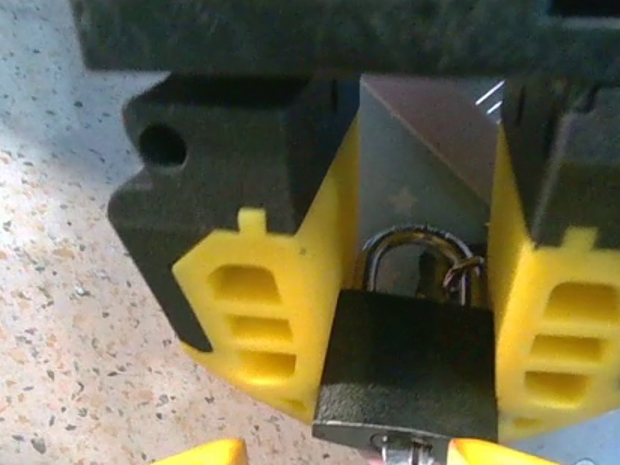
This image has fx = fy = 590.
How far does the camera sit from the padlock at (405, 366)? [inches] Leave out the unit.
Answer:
3.9
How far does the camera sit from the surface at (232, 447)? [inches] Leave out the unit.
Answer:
3.4
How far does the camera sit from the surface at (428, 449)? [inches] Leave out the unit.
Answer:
3.8
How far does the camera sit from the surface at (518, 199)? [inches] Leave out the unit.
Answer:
2.9
